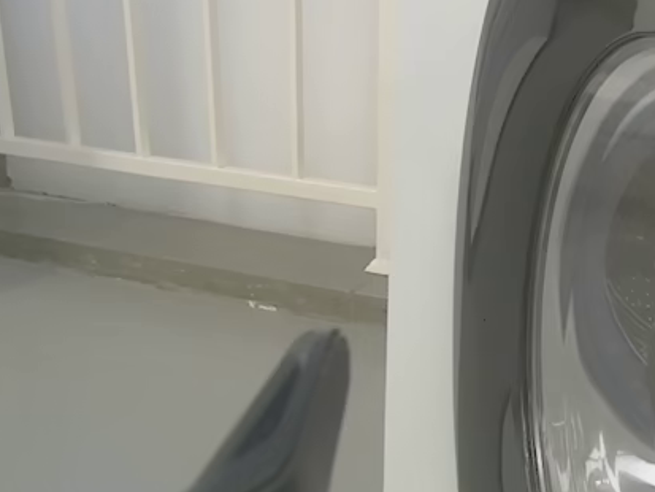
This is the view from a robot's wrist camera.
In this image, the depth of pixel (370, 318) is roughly 1.43 m.
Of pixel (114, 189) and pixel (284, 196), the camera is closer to pixel (284, 196).
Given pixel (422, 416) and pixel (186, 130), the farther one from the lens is pixel (186, 130).
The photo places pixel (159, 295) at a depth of 1.62 m.
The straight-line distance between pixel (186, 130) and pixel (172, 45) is 0.17 m.
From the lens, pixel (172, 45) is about 1.56 m away.
